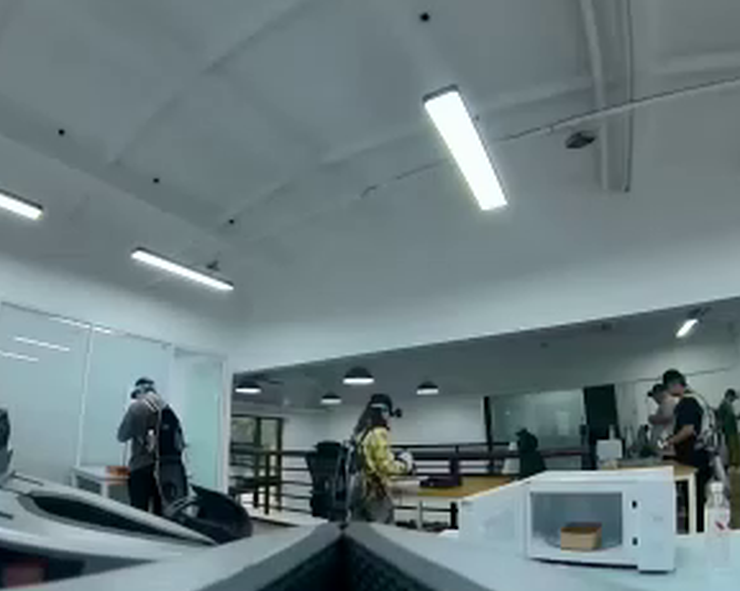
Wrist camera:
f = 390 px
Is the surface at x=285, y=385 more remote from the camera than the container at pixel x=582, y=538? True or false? true
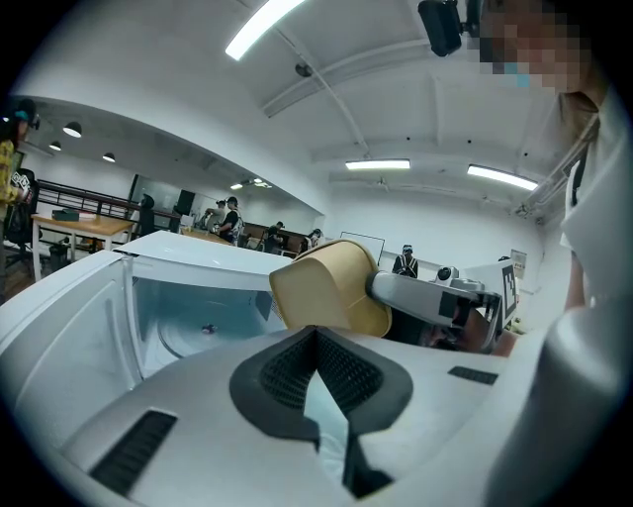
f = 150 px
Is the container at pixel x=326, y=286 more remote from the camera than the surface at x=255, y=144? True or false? false
